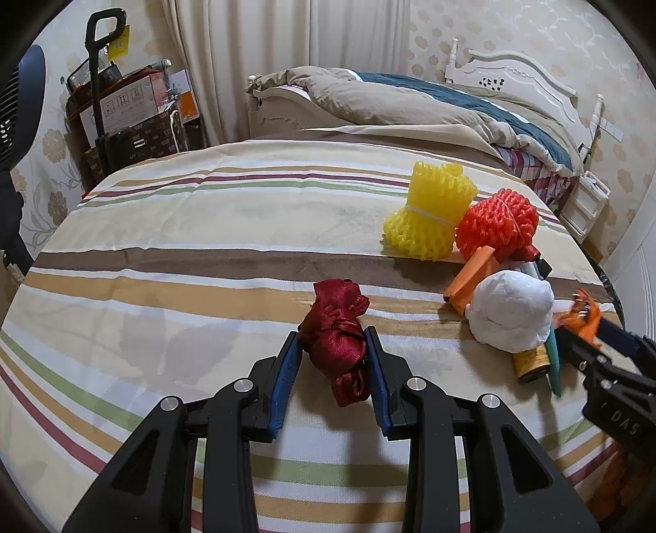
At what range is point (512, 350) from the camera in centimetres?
11.5

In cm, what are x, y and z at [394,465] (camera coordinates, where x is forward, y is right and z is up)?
(9.2, 3.1, -9.1)

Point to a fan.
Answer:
(12, 122)

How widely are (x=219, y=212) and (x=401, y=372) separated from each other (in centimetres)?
20.6

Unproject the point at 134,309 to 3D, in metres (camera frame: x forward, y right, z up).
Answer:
(0.141, -0.142, -0.025)

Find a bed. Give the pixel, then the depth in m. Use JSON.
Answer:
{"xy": [431, 106], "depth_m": 0.421}

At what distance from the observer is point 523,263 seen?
0.162 m

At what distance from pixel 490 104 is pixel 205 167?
1.773 meters

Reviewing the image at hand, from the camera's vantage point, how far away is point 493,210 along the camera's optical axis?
15.2cm

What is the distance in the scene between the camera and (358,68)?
5.327 ft

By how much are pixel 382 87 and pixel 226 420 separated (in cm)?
75.7

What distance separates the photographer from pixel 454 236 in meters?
0.169

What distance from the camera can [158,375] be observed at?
0.114 meters

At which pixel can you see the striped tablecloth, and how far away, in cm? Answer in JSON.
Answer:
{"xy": [164, 266], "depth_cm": 16.9}

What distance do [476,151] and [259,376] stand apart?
44.7 cm

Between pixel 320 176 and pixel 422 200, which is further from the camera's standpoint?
pixel 320 176

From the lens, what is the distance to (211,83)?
1195 millimetres

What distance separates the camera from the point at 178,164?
29.4cm

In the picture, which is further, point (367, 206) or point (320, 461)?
point (367, 206)

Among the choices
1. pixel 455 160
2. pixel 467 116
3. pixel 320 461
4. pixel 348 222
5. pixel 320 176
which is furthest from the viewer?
pixel 467 116
